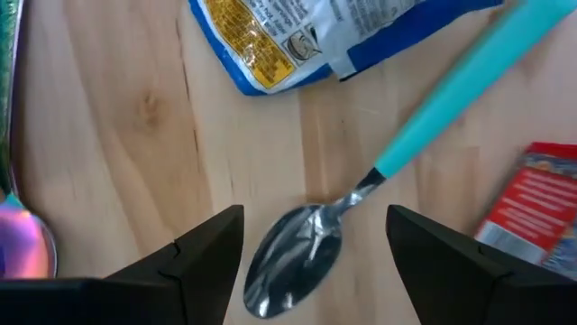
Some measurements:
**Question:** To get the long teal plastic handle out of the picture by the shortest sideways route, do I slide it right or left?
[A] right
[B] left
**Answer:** A

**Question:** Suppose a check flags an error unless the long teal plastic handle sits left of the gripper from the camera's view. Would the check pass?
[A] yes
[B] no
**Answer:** B

